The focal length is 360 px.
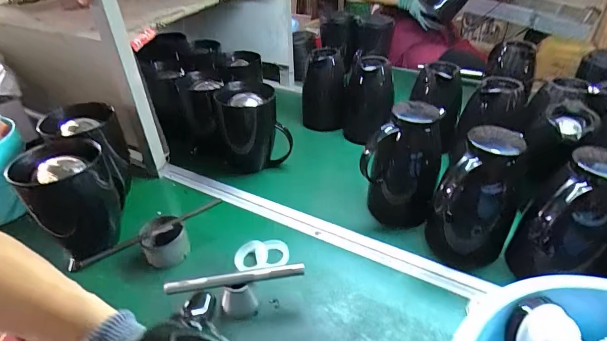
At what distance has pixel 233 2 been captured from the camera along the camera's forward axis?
100.2 cm

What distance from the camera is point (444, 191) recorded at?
531 mm

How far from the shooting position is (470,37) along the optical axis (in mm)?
2193

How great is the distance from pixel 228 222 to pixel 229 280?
16.8 cm

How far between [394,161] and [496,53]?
630 millimetres

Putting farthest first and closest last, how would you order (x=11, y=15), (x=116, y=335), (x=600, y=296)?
(x=11, y=15), (x=600, y=296), (x=116, y=335)

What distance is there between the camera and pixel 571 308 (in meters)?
0.413

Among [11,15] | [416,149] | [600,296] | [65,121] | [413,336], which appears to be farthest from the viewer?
[11,15]

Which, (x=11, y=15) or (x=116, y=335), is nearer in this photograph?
(x=116, y=335)

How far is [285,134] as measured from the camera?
0.816 metres

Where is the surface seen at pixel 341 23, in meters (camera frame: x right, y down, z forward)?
(0.134, -0.519, 1.255)

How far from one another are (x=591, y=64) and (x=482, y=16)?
4.666 feet

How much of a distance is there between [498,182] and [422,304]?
23.0 centimetres

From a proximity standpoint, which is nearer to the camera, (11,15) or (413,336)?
(413,336)

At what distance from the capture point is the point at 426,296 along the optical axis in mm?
569

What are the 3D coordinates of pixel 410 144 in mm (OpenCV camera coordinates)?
(193, -46, 642)

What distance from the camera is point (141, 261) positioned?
0.607 m

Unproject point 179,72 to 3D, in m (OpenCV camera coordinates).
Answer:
(-0.314, -0.248, 0.899)

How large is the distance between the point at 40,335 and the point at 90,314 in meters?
0.048

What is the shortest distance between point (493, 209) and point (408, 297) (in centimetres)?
20.3

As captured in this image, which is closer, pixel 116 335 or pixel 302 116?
pixel 116 335

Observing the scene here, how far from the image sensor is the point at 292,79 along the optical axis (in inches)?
50.08

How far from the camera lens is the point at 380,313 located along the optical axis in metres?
0.538
